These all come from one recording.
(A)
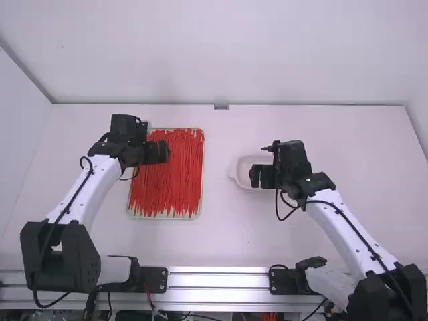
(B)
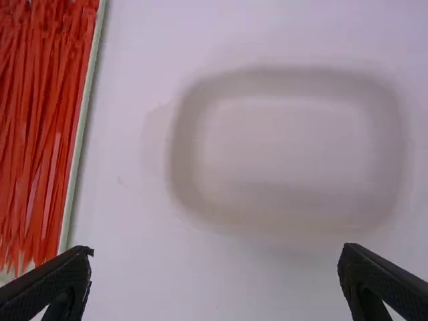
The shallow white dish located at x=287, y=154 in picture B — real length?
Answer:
211 millimetres or so.
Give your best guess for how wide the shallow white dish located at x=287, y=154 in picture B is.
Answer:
I'd put it at 151 millimetres.
